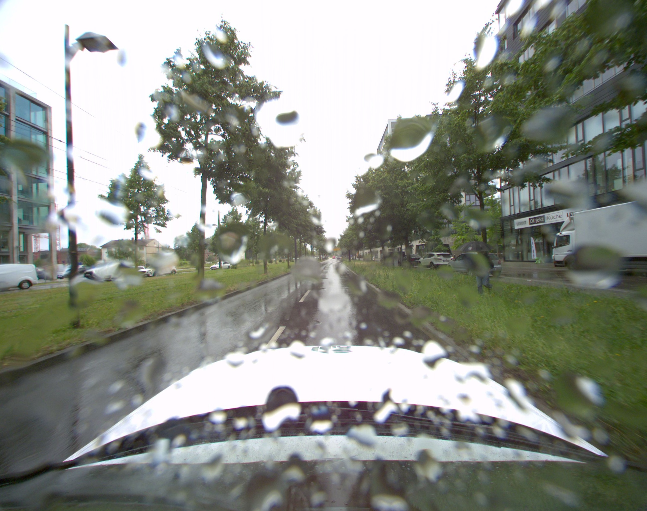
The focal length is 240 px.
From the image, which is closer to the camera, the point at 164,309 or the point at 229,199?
the point at 164,309

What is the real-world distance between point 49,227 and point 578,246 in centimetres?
5779

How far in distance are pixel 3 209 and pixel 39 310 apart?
9.44 meters

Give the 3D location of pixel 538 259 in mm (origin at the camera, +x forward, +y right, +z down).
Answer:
(21893, 18994, 500)

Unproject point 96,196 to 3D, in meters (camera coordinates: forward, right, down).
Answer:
(18.33, -17.53, -4.28)

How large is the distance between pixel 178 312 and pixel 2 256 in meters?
44.3

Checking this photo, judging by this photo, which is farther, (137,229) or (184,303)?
(137,229)

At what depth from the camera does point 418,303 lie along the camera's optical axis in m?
6.27

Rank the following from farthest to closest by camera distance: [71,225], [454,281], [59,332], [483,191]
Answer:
[483,191] → [454,281] → [71,225] → [59,332]

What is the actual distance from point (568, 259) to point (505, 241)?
14059 mm

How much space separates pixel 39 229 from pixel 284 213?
124 ft

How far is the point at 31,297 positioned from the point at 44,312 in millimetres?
7578

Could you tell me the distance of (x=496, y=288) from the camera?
759cm

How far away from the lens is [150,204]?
22.2 m

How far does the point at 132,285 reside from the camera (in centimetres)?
1627

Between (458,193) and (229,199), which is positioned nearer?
(458,193)

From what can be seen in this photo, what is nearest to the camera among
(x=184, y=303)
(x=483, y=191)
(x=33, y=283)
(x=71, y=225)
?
(x=71, y=225)

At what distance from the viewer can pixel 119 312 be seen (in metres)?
6.74

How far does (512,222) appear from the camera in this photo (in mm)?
25442

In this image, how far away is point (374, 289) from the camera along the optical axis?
12654mm

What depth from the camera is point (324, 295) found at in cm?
974

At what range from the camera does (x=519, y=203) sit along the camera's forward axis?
25.6 meters

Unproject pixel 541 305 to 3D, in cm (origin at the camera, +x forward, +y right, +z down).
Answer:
(542, 478, 112)
